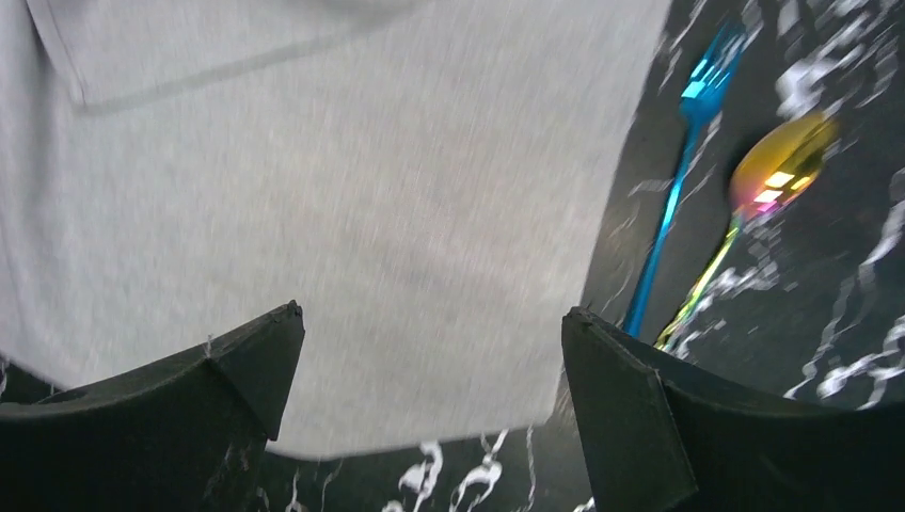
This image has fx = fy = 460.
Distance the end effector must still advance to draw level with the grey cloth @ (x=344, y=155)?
Roughly 0.168 m
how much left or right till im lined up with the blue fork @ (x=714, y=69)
0.179 m to the right
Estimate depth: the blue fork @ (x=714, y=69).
Roughly 0.296 m
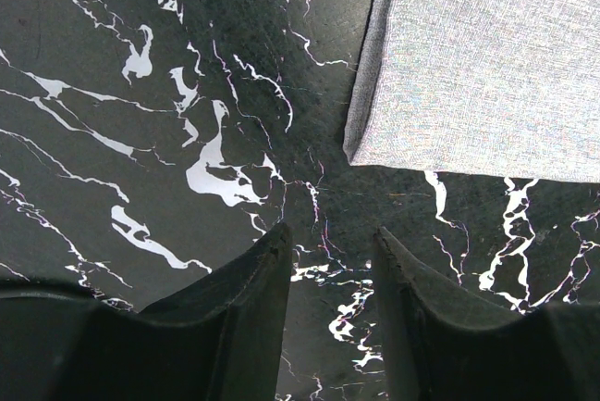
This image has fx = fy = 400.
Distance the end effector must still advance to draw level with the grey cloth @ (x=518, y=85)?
Roughly 0.072 m
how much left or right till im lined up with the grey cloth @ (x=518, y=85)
0.087 m to the right
